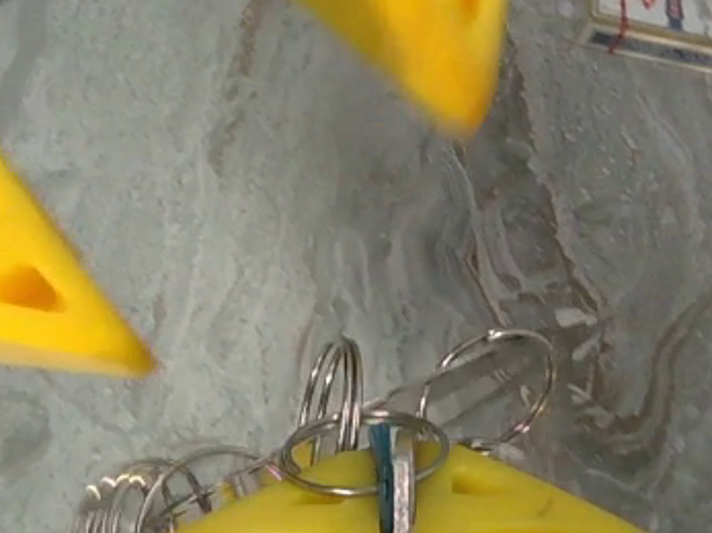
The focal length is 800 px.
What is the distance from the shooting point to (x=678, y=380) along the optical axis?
325mm

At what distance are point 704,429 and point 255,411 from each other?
17.5cm

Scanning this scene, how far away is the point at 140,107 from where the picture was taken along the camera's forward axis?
1.139 feet

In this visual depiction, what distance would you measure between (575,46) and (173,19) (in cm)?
19.9

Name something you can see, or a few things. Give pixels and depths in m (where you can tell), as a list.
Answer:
- blue key (382, 456): 0.087 m
- keyring (343, 431)
- small card (667, 9): 0.390 m

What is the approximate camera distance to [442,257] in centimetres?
33.5

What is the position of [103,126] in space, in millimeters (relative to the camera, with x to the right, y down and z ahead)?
(-107, -60, 341)

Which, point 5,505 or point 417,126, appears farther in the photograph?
point 417,126

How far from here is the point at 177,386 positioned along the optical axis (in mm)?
299

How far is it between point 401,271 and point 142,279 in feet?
0.34

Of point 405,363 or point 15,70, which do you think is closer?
point 405,363

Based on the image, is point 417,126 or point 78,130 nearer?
point 78,130

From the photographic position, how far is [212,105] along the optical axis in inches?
13.88

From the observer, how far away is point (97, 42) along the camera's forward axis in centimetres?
35.9

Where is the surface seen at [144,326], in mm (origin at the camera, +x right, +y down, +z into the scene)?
(-79, 22, 306)

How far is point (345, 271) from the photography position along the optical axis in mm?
327

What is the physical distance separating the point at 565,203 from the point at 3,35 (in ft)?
0.86

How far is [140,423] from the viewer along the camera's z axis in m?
0.29
